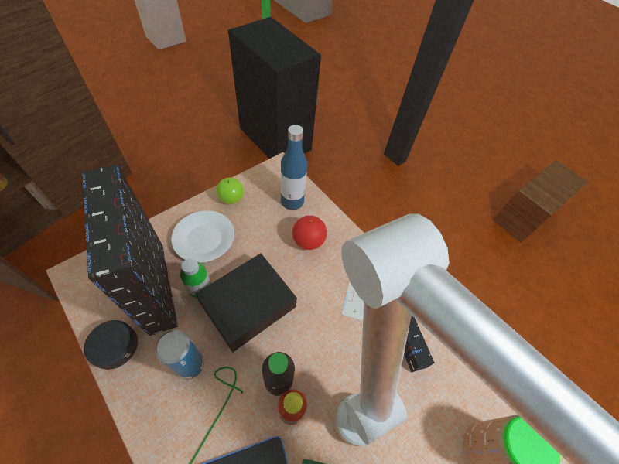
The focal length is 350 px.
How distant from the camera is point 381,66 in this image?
249.0 cm

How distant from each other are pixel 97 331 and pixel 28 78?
1071mm

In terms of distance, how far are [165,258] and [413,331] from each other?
55.2cm

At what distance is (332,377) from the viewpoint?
67.1cm

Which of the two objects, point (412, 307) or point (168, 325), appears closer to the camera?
point (412, 307)

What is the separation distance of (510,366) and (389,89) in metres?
2.383

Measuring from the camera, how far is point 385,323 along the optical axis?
0.324 metres

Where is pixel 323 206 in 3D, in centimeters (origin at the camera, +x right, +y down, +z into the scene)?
(3.7, -6.4, 89.4)

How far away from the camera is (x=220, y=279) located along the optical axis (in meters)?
0.709

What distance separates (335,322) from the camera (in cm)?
73.1

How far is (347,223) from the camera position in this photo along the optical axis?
0.871 metres

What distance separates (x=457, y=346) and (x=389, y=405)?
0.226m

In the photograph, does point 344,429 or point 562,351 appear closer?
point 344,429

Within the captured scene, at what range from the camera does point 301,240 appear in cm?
77.3

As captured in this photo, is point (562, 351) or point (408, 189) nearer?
point (562, 351)

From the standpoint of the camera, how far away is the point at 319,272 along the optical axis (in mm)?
791

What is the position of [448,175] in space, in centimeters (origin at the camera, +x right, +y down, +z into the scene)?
(77.5, -31.3, 195.0)
